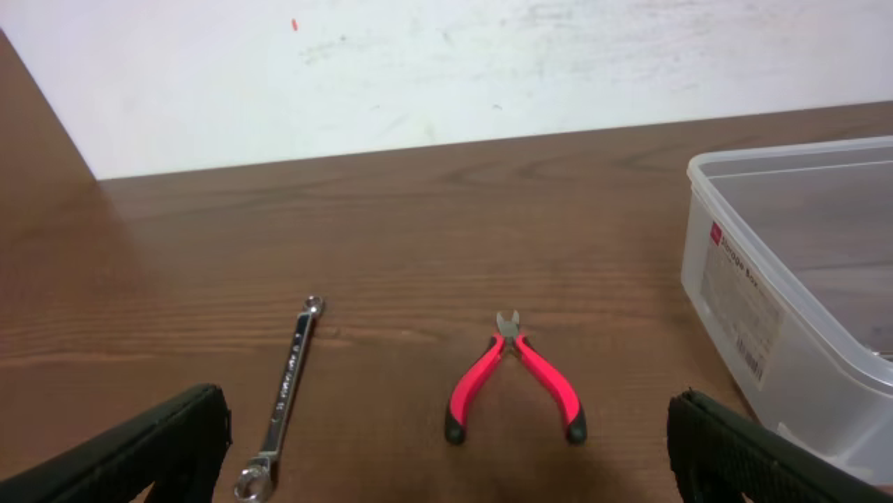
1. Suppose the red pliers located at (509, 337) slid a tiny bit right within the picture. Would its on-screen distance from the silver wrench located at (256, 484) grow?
Yes
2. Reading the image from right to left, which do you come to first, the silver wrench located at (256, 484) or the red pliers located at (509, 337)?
The red pliers
